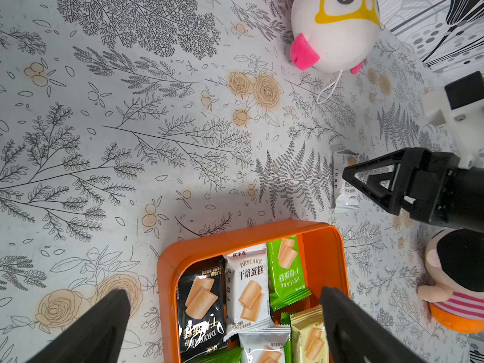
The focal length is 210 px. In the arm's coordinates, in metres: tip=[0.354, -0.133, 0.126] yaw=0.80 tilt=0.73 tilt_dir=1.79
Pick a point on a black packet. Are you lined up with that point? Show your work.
Black packet: pixel (201, 332)
Where the gripper would land if it went straight down: (183, 265)
Offset right in the image ≈ 0.024 m
Offset up in the image ≈ -0.059 m
Image right, in the arm's axes = (cos(yaw), sin(yaw)) = (cos(0.80), sin(0.80)) = (0.697, 0.717)
Image up, in the arm's axes = (-sin(yaw), cos(yaw)) = (-0.717, 0.697)
Move = offset right × image right + offset up × image up = 0.024 × (0.697, 0.717) + (-0.059) × (-0.717, 0.697) = (0.059, -0.024) m
Target = tip + move = (0.354, -0.133) + (0.059, -0.024) = (0.413, -0.157) m
Length of the move = √(0.059² + (-0.024)²) = 0.064 m
Lined up (within 0.02 m)? 0.064 ≥ 0.02, so no
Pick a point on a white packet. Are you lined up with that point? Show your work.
White packet: pixel (246, 268)
Where the gripper would land if it went straight down: (183, 265)
Offset right in the image ≈ 0.068 m
Offset up in the image ≈ -0.015 m
Image right, in the arm's axes = (cos(yaw), sin(yaw)) = (cos(0.80), sin(0.80)) = (0.697, 0.717)
Image up, in the arm's axes = (-sin(yaw), cos(yaw)) = (-0.717, 0.697)
Move = offset right × image right + offset up × image up = 0.068 × (0.697, 0.717) + (-0.015) × (-0.717, 0.697) = (0.058, 0.038) m
Target = tip + move = (0.354, -0.133) + (0.058, 0.038) = (0.412, -0.095) m
Length of the move = √(0.058² + 0.038²) = 0.069 m
Lined up (within 0.02 m)? 0.069 ≥ 0.02, so no
